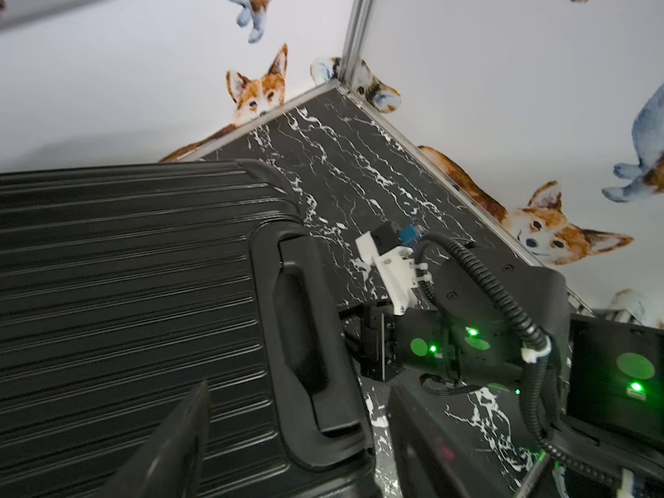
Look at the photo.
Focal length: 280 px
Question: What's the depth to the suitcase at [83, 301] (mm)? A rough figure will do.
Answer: Approximately 204 mm

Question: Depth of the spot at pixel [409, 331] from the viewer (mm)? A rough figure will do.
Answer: Approximately 264 mm

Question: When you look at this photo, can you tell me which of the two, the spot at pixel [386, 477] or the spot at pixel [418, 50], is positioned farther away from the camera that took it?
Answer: The spot at pixel [418, 50]

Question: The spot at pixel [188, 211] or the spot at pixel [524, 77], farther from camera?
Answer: The spot at pixel [524, 77]

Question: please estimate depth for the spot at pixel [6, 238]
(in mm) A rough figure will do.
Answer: Approximately 209 mm

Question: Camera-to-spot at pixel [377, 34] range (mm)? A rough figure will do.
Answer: Approximately 588 mm

